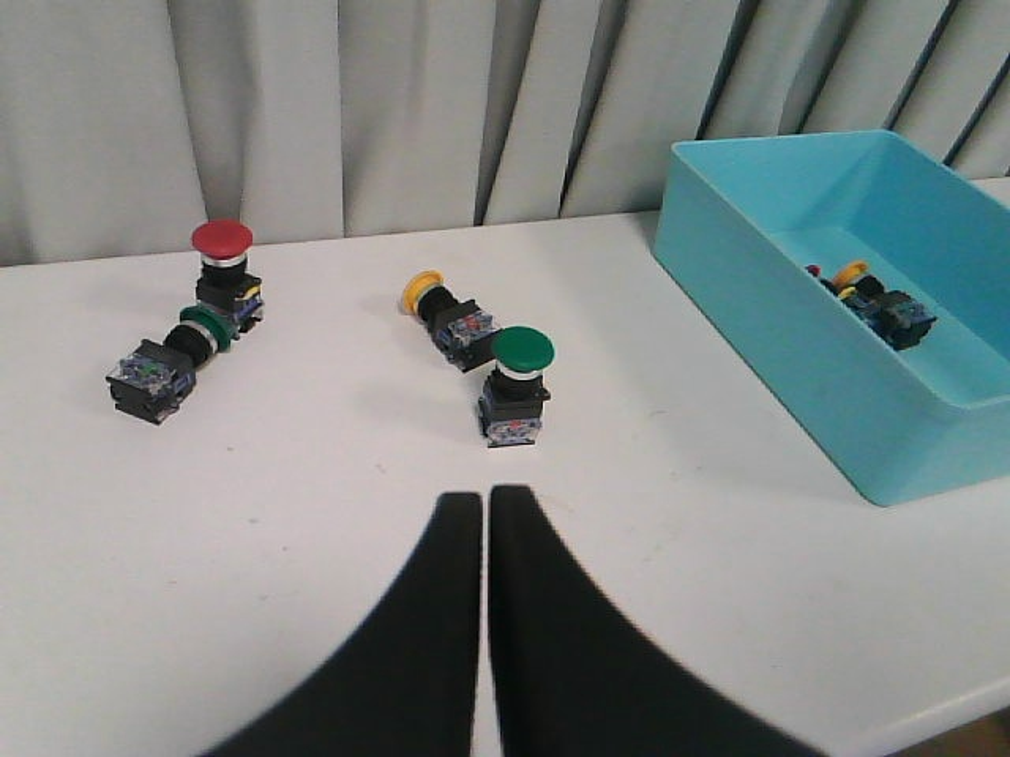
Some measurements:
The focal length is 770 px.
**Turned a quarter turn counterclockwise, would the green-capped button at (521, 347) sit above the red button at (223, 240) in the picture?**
yes

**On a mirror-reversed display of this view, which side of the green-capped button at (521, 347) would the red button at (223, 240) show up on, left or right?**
right

